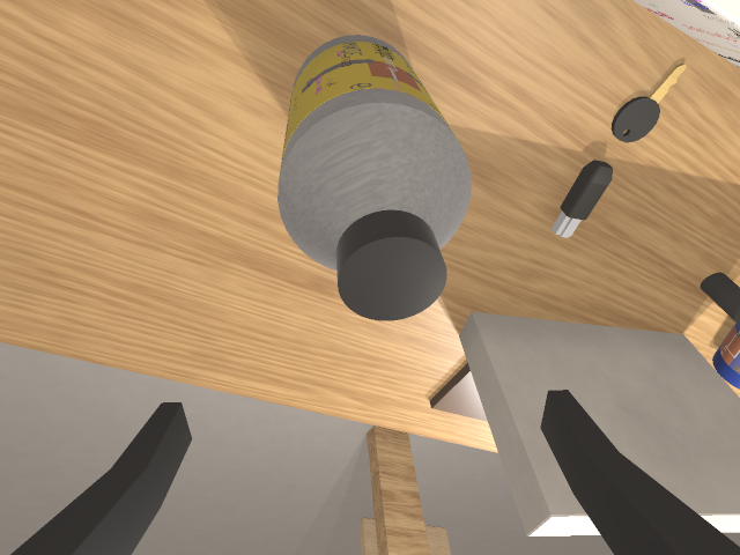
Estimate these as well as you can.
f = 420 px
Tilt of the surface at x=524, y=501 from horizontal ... 90°
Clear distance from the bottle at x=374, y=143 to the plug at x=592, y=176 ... 0.109 metres
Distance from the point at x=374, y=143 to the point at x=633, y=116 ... 0.193 metres
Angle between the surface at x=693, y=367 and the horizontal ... 90°
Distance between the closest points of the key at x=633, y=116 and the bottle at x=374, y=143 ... 0.113 metres
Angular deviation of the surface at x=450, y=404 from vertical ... 90°
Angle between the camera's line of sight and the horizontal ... 50°
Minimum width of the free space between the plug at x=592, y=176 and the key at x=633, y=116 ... 0.014 metres
